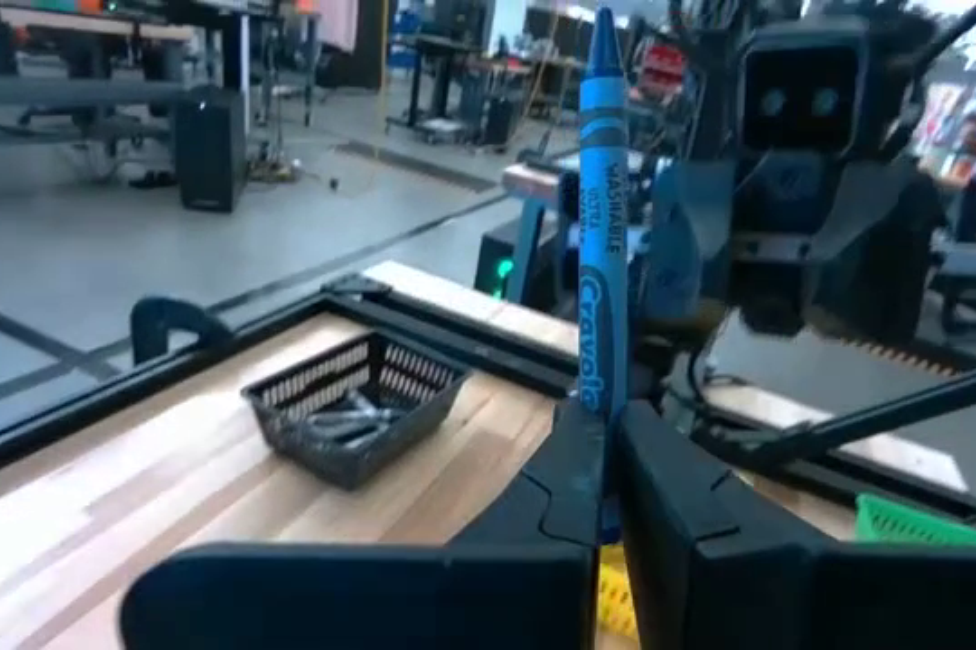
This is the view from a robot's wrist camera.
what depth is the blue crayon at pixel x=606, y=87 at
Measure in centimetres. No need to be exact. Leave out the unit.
10

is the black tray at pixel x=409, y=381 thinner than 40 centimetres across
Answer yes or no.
yes

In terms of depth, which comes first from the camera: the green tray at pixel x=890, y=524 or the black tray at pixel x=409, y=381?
green tray

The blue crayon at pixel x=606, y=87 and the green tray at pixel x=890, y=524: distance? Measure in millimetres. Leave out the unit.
491

